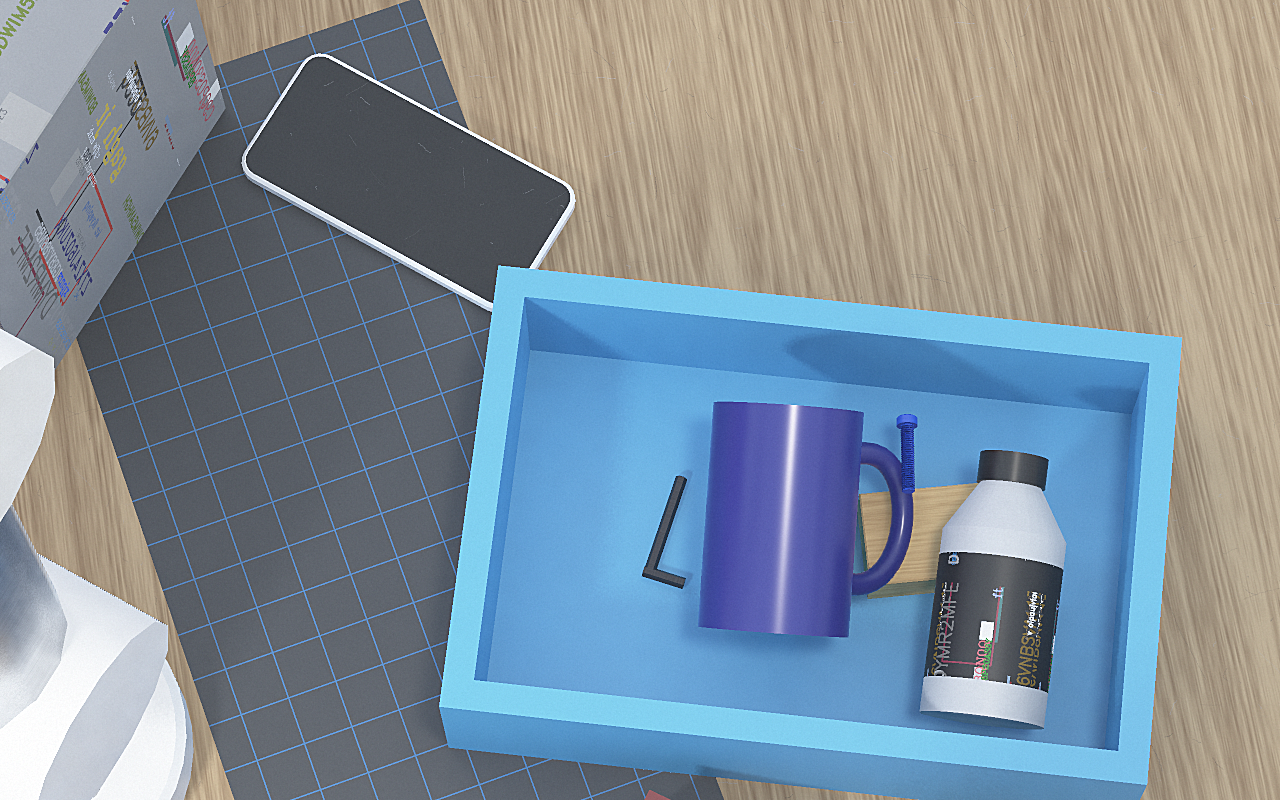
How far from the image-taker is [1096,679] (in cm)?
179.1

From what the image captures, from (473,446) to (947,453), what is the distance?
21.4 cm

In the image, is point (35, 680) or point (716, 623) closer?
point (35, 680)

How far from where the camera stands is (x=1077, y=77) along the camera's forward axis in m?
1.884

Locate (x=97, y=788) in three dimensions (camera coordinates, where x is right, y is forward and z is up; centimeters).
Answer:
(-22.4, 167.0, -16.0)

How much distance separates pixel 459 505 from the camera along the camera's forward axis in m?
1.822

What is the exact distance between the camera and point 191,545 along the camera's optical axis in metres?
1.817

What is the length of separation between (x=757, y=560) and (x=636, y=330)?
5.45 inches

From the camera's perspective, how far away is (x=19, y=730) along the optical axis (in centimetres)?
158.6

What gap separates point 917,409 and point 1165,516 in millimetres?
143

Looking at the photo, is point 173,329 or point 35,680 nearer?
point 35,680

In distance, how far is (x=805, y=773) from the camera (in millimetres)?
1755

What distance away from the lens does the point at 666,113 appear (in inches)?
74.03

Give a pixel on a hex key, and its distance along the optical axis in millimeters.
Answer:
[662, 538], 1808 millimeters

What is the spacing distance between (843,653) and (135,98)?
0.395 metres

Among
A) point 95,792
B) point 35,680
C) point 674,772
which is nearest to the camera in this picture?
point 35,680

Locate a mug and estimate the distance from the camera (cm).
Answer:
(791, 519), 171.6 cm

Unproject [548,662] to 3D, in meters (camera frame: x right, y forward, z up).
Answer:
(-0.041, 1.795, -0.116)

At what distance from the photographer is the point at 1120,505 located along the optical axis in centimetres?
181.6
